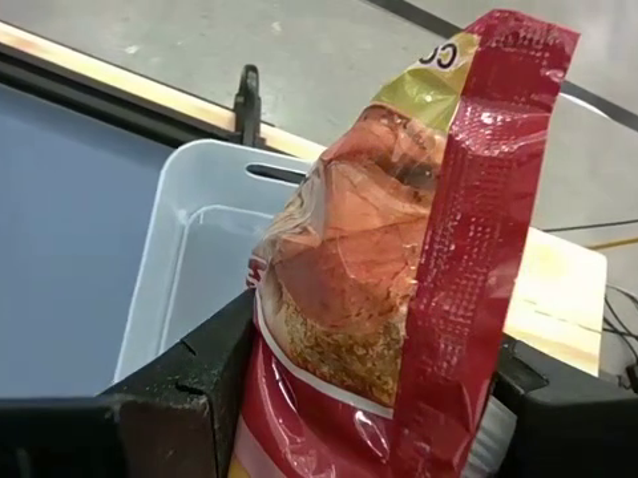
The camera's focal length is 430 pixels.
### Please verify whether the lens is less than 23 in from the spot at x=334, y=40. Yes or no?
No.

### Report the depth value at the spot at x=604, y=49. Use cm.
Depth: 165.0 cm.

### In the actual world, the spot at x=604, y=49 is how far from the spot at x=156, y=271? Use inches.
I get 76.8 in.

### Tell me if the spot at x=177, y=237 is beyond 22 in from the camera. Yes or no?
No.

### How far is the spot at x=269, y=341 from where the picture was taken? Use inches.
Close to 2.9 in.

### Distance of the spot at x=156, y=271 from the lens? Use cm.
The spot at x=156, y=271 sits about 26.4 cm away.

